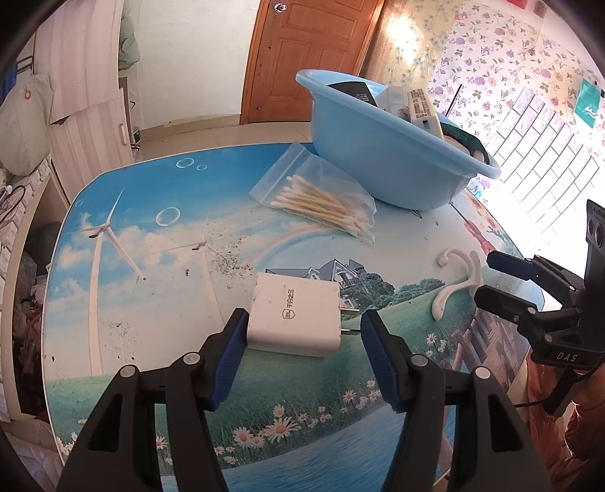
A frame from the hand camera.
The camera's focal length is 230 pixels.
Estimate the camera's range to the point at (238, 77). Round it. Write numbers in words. One hundred twelve centimetres.
Estimate the camera's range to the point at (372, 410). Round it. Write numbers in words. Eleven centimetres.
Estimate the camera's range to the point at (153, 229). Round it. Write numbers in words. Fifteen centimetres.
Estimate the camera's range to the point at (208, 289). Round it. Write numbers in words. Thirteen centimetres.
Estimate the camera's range to the point at (152, 356). Round it. Write numbers in words. Ten centimetres.
Estimate the camera's range to the point at (458, 363). Round it. Write numbers in words. Thirteen centimetres.
